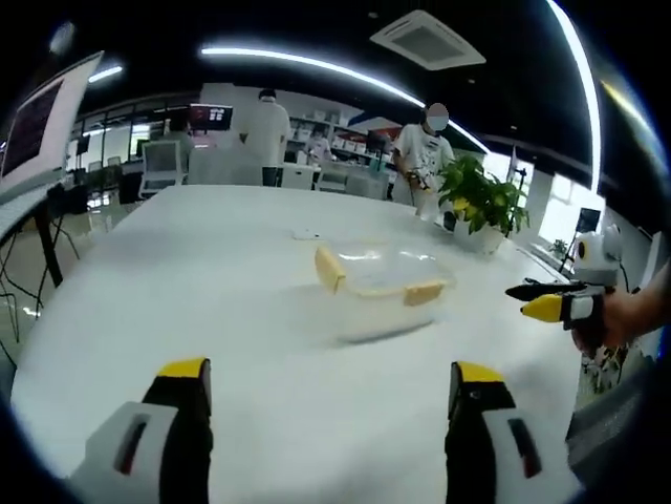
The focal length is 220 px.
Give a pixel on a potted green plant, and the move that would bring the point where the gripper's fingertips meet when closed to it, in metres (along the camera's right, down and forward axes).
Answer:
(482,200), offset (0.500, -0.251, 0.465)

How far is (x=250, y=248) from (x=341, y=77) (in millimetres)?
4994

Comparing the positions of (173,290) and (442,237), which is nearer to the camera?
(173,290)

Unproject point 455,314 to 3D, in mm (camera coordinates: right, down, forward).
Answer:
(198, 86, 309)

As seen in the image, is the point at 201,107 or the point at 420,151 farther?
the point at 201,107

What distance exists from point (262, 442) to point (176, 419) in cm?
9.9

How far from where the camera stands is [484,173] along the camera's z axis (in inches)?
23.51

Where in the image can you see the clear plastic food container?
(380, 294)

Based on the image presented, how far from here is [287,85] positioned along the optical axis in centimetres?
393.0

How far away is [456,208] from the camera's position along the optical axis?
1.980 ft

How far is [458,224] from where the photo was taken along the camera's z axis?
0.730 m

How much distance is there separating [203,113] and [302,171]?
1.614 m

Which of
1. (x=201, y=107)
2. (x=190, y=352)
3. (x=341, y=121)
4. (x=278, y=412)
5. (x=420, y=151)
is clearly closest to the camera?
(x=278, y=412)

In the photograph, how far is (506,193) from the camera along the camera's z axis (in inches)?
20.82

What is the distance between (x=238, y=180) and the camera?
1138 millimetres

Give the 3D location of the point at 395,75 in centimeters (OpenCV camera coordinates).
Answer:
(116.4, -339.0, 286.5)

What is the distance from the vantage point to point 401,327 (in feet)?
0.808

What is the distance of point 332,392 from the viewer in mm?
168

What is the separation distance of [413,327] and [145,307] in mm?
337

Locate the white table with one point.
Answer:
[210, 273]
